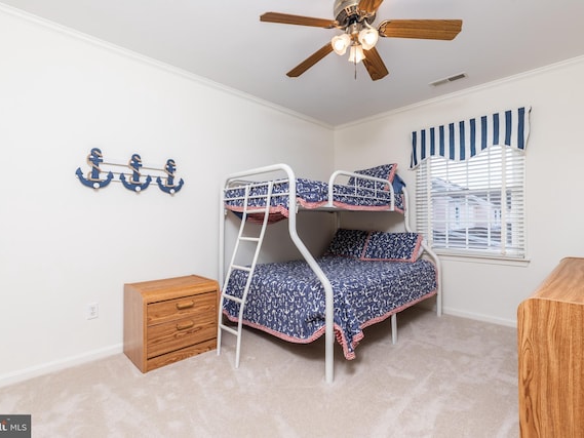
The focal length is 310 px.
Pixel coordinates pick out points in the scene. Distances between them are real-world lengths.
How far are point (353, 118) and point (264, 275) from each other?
2.51 metres

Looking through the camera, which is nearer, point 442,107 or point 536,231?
point 536,231

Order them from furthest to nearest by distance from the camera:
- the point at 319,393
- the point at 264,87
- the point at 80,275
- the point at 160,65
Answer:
the point at 264,87, the point at 160,65, the point at 80,275, the point at 319,393

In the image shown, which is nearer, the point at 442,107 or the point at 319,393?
the point at 319,393

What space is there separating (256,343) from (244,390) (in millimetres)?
715

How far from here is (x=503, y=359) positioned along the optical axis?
2.28 metres

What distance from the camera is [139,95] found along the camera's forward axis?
2.50 metres

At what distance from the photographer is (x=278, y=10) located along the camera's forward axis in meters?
2.00

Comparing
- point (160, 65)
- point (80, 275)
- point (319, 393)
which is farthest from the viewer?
point (160, 65)

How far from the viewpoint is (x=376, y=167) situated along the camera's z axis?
3.63 meters

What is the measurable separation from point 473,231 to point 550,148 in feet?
3.16

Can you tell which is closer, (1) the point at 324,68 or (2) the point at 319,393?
(2) the point at 319,393

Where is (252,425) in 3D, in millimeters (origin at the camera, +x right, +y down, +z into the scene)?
(-197, 1039, 1565)

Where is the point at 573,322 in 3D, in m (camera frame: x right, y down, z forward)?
(0.85, 0.31, 0.95)

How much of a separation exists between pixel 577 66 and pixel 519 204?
121cm

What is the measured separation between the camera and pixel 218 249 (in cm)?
298

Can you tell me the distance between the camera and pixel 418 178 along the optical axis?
11.8ft

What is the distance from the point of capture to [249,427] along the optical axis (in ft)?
5.08

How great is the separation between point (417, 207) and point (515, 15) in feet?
6.42

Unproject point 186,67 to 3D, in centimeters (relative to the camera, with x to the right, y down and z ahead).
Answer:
(-92, -132, 270)

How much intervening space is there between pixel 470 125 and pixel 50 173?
3.66 metres

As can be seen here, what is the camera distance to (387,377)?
2.03 metres

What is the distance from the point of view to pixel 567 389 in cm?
95
